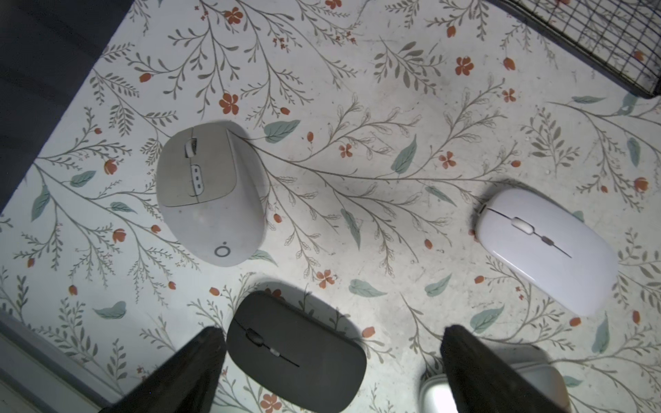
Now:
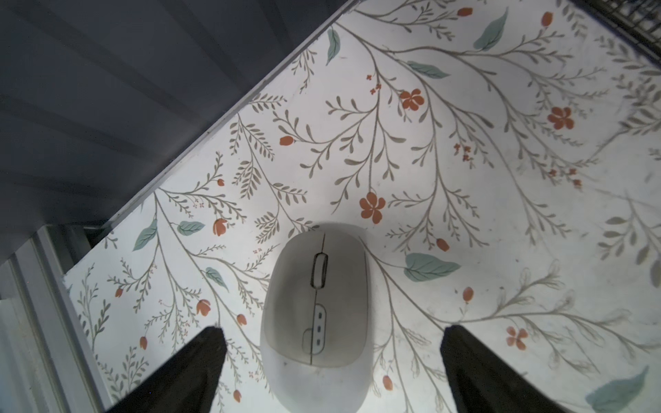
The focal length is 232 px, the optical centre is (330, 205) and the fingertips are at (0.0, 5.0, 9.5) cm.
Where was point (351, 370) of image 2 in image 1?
[232, 197]
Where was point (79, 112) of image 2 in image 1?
out of view
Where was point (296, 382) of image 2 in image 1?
[194, 223]
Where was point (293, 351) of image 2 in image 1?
[182, 200]
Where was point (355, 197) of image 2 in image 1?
[214, 101]
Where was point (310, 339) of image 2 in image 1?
[192, 186]
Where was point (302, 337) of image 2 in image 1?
[185, 187]
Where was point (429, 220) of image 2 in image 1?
[271, 97]
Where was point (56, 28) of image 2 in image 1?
out of view
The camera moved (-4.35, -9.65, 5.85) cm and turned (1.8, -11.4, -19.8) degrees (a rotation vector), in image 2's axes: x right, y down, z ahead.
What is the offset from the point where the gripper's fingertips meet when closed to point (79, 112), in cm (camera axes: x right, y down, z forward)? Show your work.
Same point in image 1: out of view, so can't triangulate
Depth ≈ 15.8 cm
Right of the camera ≈ -17.1 cm
Down from the camera ≈ -5.9 cm
Offset = (right, down, depth) - fingertips = (-17.1, -5.9, 15.8) - (0.0, 5.0, 9.5) = (-17.1, -10.9, 6.3) cm
Is that point where the fingertips would close? no
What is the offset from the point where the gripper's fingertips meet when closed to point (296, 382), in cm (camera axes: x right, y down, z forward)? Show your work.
Same point in image 1: (194, 223)
Lens distortion: small
Without the rotation = (194, 223) rotated by (-1.8, 11.4, 19.8) degrees = (250, 193)
Parallax in y = 193 - 382 = -189 px
Pixels from centre = 193 - 205 = -12 px
Depth = (focal length * move down - pixels from centre * move ahead) / parallax = (232 * (-9.65) - (-12) * 5.85) / (-189) = (-2238.8 - (-70.2)) / (-189) = -2168.6 / (-189) = 11.5 cm
Right of the camera ≈ -1.7 cm
Down from the camera ≈ 8.2 cm
Offset = (right, down, depth) - fingertips = (-1.7, 8.2, 11.5) - (0.0, 5.0, 9.5) = (-1.7, 3.2, 2.0) cm
Is that point where the fingertips would close? no
